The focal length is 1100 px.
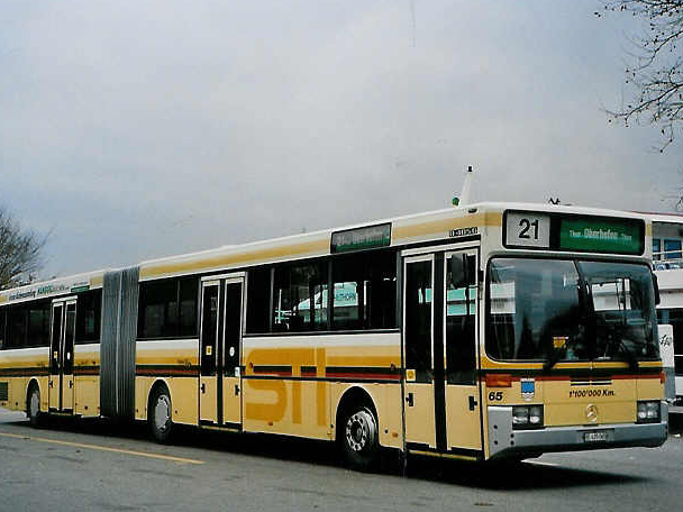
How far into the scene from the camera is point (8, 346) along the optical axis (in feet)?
85.9

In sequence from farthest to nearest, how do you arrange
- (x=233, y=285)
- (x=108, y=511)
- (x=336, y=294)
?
(x=233, y=285) → (x=336, y=294) → (x=108, y=511)

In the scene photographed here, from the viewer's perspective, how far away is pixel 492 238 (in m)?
11.8

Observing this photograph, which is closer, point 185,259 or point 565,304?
point 565,304

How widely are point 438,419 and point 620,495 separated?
213 cm

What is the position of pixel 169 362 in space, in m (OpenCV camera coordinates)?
(-2.91, 1.79, 18.66)

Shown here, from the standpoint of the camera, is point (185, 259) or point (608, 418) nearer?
point (608, 418)

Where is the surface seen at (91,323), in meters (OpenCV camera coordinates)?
(-4.95, 1.35, 21.91)

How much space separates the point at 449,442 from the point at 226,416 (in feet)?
18.4

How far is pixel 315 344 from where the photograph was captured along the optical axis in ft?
48.0

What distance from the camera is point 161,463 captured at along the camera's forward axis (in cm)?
1516

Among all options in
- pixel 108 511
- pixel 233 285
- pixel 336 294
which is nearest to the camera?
pixel 108 511

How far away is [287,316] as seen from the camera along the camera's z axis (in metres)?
15.3

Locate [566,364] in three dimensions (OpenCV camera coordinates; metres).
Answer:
(2.40, 1.16, 11.72)

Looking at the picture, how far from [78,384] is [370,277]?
10663mm

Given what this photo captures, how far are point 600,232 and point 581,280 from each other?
68 cm

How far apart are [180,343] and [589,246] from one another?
828 centimetres

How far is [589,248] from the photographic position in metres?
12.3

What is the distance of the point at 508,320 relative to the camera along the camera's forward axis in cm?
1161

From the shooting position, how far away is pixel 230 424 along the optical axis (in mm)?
16677

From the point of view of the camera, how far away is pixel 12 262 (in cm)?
5392

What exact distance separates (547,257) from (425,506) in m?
3.15

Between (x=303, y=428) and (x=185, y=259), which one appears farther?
(x=185, y=259)
